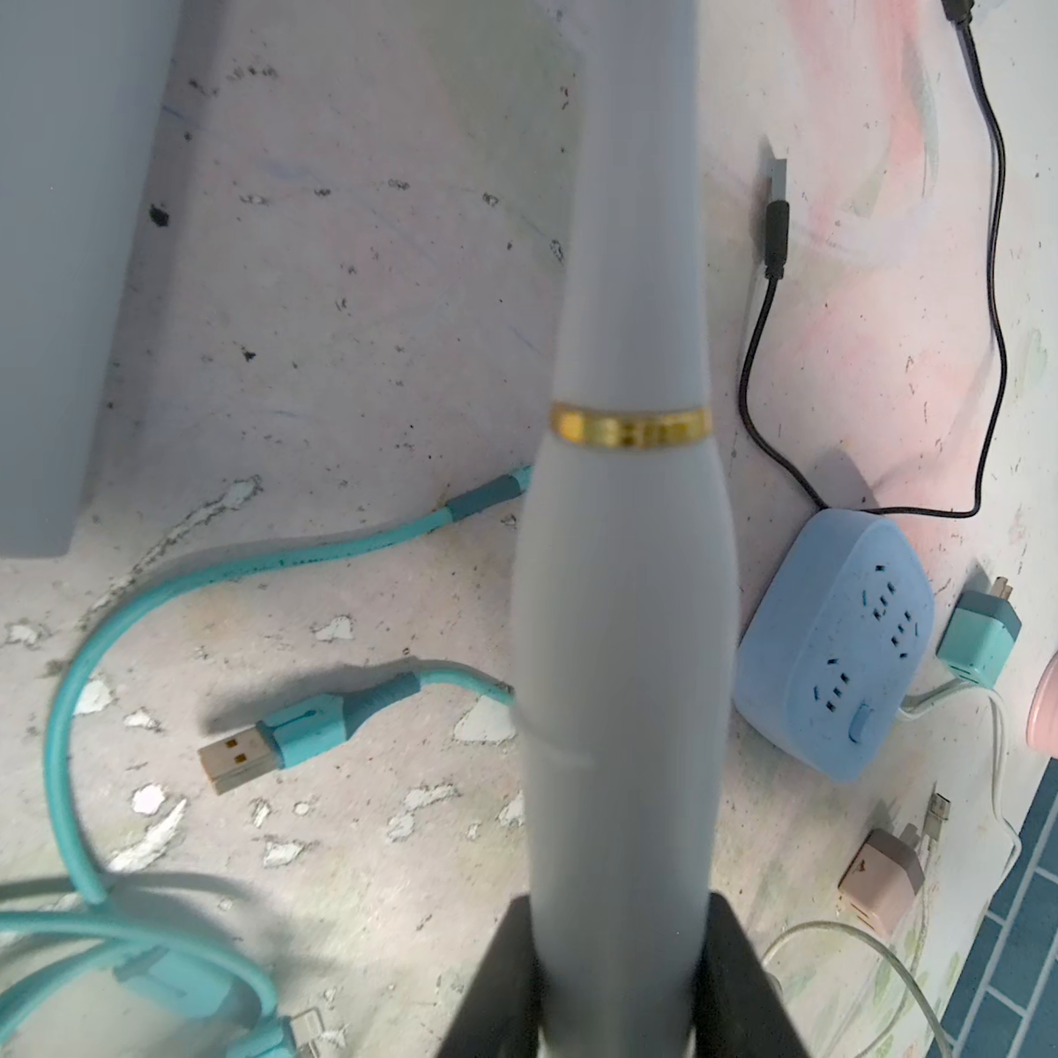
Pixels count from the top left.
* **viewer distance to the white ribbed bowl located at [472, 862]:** no white ribbed bowl visible
